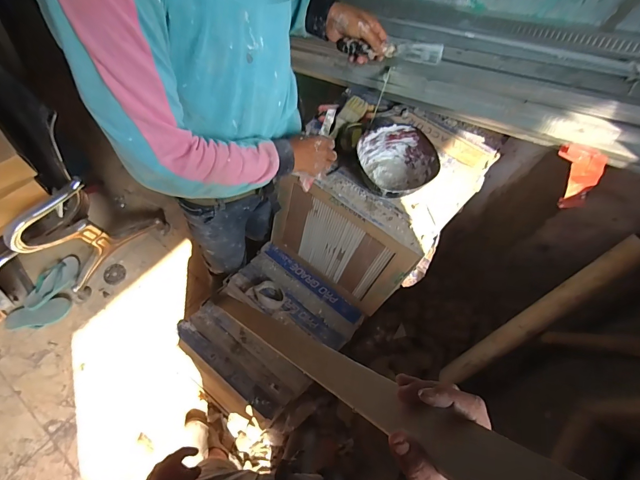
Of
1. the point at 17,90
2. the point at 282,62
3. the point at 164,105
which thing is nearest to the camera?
the point at 164,105

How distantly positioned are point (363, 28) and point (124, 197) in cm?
153.5

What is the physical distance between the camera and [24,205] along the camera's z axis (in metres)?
1.118

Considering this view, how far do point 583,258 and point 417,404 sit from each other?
110.0 cm

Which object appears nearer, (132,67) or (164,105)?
(132,67)

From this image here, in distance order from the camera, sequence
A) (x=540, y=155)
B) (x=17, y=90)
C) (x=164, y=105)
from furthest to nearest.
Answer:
1. (x=17, y=90)
2. (x=540, y=155)
3. (x=164, y=105)

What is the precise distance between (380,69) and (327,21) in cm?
24.1

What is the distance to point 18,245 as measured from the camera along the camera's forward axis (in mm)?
1075

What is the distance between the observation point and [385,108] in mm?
910

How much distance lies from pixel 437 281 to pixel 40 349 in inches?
67.46

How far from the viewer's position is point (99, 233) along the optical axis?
1323 mm

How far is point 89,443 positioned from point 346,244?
50.78 inches

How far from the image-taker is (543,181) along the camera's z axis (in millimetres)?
1008

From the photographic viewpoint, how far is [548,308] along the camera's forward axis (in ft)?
3.430

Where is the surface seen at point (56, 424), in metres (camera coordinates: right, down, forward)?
(-1.044, 0.734, 1.282)

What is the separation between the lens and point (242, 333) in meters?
1.070

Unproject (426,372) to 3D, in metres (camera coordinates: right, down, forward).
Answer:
(0.430, 0.543, 1.386)

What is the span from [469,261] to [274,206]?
94.3 centimetres

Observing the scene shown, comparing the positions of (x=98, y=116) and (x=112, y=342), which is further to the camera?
(x=112, y=342)

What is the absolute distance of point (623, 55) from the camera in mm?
686

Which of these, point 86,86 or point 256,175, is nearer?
point 86,86

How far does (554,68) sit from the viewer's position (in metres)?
0.756

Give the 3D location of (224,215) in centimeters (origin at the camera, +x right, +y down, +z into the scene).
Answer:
(-22.6, -5.5, 80.8)
